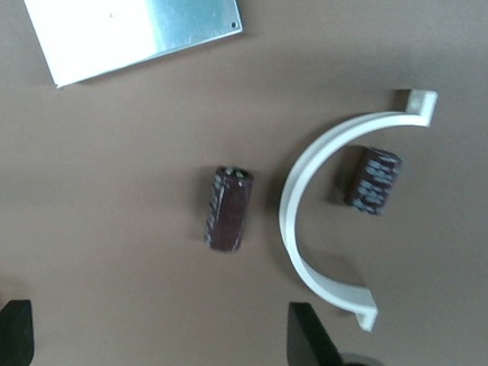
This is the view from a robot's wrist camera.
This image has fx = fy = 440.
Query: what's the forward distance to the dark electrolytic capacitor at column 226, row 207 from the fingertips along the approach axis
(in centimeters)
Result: About 16.6 cm along the axis.
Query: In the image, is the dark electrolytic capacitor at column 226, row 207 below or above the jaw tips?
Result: In the image, the dark electrolytic capacitor at column 226, row 207 is above the jaw tips.
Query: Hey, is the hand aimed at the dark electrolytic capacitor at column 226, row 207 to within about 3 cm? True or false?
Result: false
